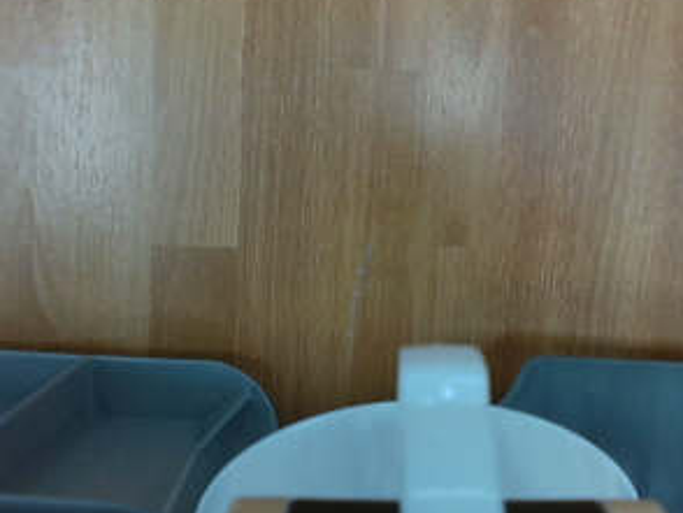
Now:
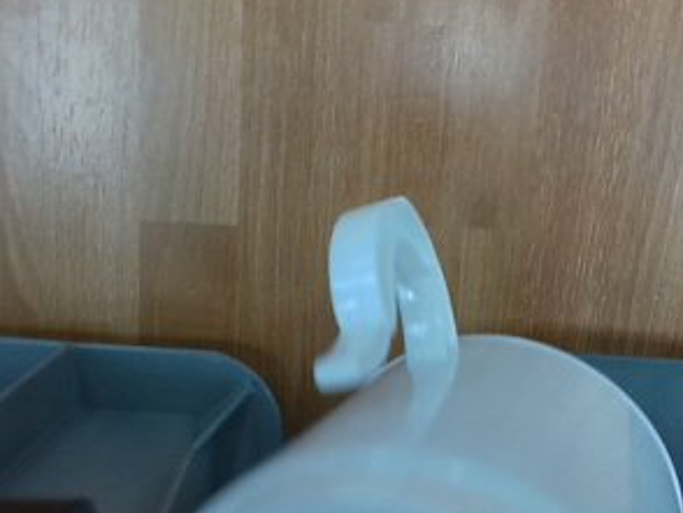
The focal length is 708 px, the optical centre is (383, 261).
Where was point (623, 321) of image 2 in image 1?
[585, 328]
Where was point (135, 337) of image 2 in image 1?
[146, 350]
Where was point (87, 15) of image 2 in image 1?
[106, 66]
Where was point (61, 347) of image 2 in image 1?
[79, 359]
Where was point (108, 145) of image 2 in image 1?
[123, 178]
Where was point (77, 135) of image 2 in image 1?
[97, 171]
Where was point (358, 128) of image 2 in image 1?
[344, 160]
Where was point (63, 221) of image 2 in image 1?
[83, 247]
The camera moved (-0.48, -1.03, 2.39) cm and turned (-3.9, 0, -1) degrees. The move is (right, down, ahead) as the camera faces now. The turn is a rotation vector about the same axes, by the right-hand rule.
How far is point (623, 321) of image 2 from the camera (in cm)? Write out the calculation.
Same point in image 1: (585, 328)
Lens distortion: small
With the camera's turn undone = (585, 328) rotated by (3.9, 0, 1) degrees = (583, 283)
Disparity in x = 583 - 623 = -40 px
Pixels from centre = 583 - 383 = 200 px
Depth = (focal length * move right - pixels from centre * move ahead) / disparity = (708 * (-0.48) - 200 * 2.39) / (-40) = (-339.84 - 478) / (-40) = -817.84 / (-40) = 20.4 cm
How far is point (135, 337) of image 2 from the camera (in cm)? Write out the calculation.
Same point in image 1: (146, 350)
Lens distortion: small
With the camera's turn undone = (146, 350) rotated by (3.9, 0, 1) degrees = (146, 297)
Disparity in y = 297 - 337 = -40 px
Pixels from centre = 297 - 261 = 36 px
Depth = (focal length * move down - pixels from centre * move ahead) / disparity = (708 * (-1.03) - 36 * 2.39) / (-40) = (-729.24 - 86.04) / (-40) = -815.28 / (-40) = 20.4 cm
